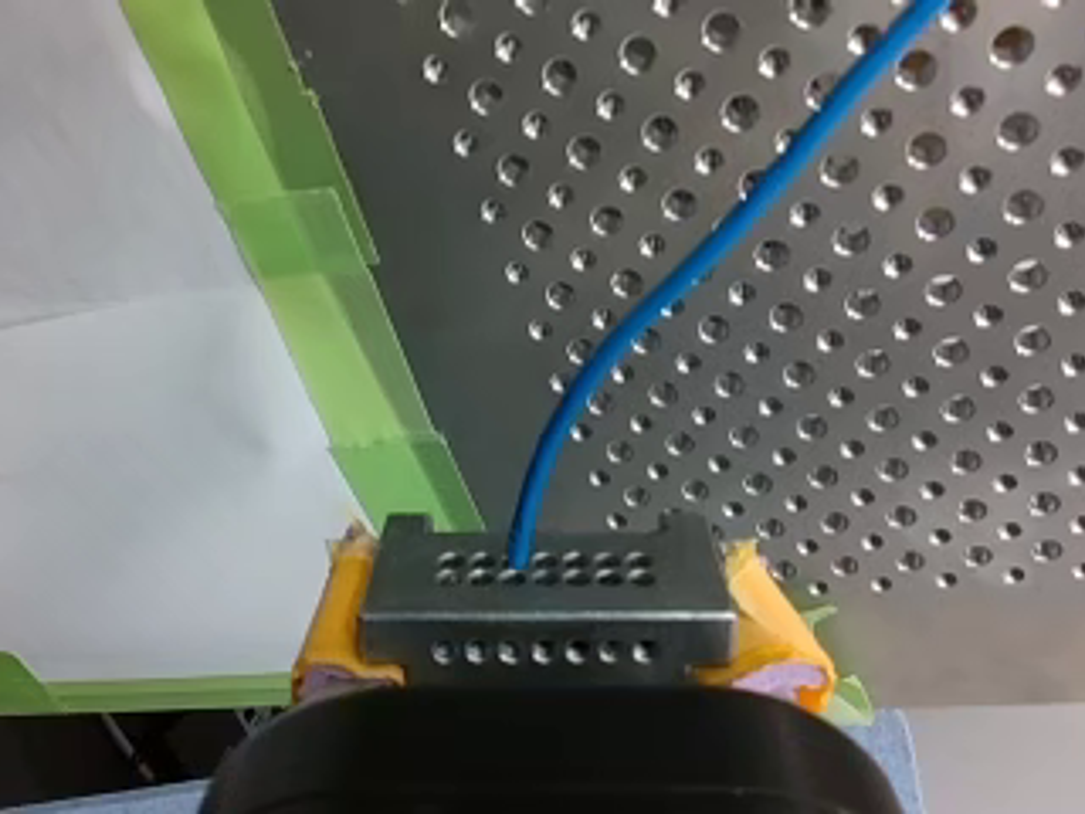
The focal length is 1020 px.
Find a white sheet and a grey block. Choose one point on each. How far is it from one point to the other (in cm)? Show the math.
White sheet: at (22, 340), depth ≈ 37.0 cm
Grey block: at (550, 588), depth ≈ 12.1 cm
Difference across the image ≈ 19.2 cm
Depth difference = 37.0 - 12.1 = 24.9 cm
Distance = √(difference across the image² + depth difference²) = √(19.2² + 24.9²) = 31.4 cm
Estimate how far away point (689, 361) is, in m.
0.305
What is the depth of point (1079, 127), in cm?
23.6
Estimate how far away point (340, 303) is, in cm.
31.6
